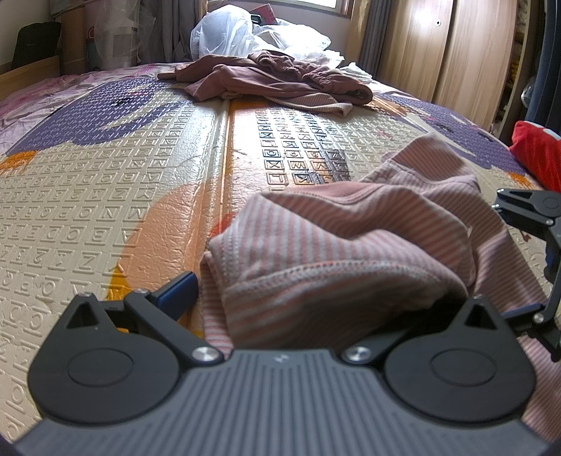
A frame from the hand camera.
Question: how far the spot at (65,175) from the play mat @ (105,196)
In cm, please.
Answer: 8.4 cm.

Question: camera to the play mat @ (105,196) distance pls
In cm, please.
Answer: 18.9 cm.

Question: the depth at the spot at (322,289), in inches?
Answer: 3.4 in.

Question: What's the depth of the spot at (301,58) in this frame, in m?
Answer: 1.067 m.

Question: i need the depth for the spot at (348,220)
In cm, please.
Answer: 11.8 cm.

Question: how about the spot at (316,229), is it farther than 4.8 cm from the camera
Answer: Yes.

